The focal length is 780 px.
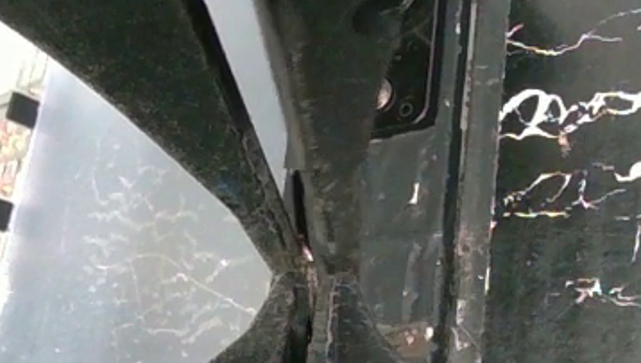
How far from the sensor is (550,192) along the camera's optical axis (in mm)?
359

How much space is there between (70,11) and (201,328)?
0.435 metres

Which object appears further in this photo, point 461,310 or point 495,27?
point 495,27

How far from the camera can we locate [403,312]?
39.9 cm

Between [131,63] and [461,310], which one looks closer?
[131,63]

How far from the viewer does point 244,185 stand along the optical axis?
12.9 cm

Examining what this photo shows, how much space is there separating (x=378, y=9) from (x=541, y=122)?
0.939 ft

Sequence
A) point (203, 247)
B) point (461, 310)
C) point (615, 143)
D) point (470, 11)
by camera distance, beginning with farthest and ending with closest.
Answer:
point (203, 247)
point (470, 11)
point (461, 310)
point (615, 143)

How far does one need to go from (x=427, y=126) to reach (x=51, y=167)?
0.433m

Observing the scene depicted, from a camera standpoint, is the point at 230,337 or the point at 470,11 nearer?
the point at 470,11

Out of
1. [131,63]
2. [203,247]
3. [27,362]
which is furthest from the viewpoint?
[27,362]

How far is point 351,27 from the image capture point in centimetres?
10.9

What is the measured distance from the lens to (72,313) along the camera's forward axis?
2.033ft

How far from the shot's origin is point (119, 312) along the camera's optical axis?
0.575 m

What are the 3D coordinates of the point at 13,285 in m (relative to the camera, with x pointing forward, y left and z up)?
(0.706, 0.274, -0.093)

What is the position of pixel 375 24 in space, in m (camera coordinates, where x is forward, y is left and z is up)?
(0.110, -0.008, 0.022)

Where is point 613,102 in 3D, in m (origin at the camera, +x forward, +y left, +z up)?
(0.352, -0.135, 0.036)

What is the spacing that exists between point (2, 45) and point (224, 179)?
85.8 cm

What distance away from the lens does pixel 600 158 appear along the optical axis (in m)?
0.348

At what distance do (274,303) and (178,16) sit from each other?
5.0 centimetres

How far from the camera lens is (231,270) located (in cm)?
49.9

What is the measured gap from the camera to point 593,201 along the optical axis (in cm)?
34.2

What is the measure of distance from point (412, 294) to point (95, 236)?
32.6cm
